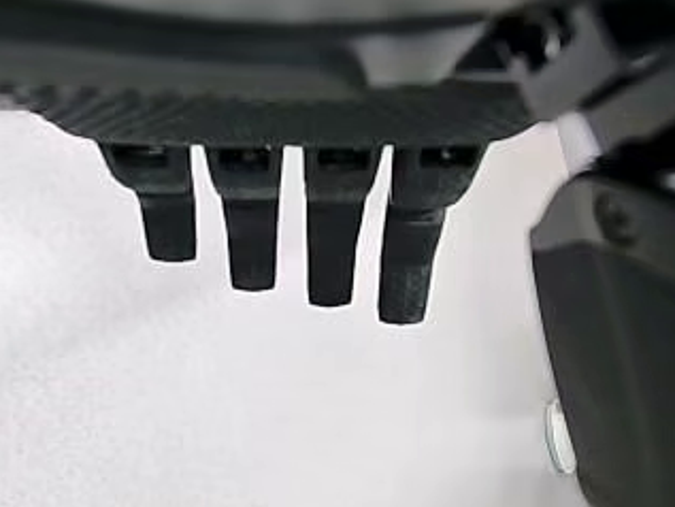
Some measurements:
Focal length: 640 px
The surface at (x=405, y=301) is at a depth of eighteen centimetres.
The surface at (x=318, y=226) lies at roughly fifteen centimetres from the camera.
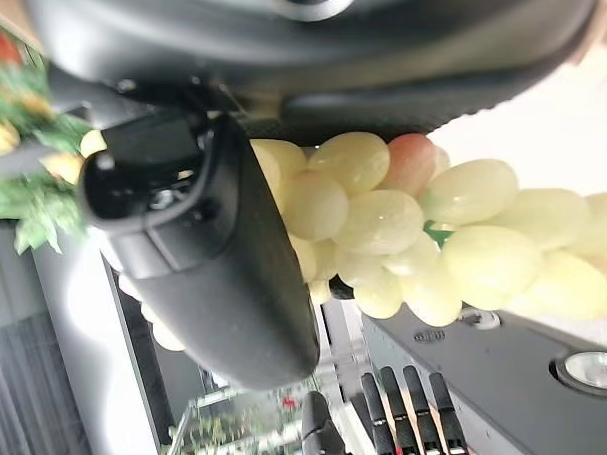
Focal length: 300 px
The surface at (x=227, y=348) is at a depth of eight centimetres.
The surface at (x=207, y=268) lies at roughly six centimetres from the camera.
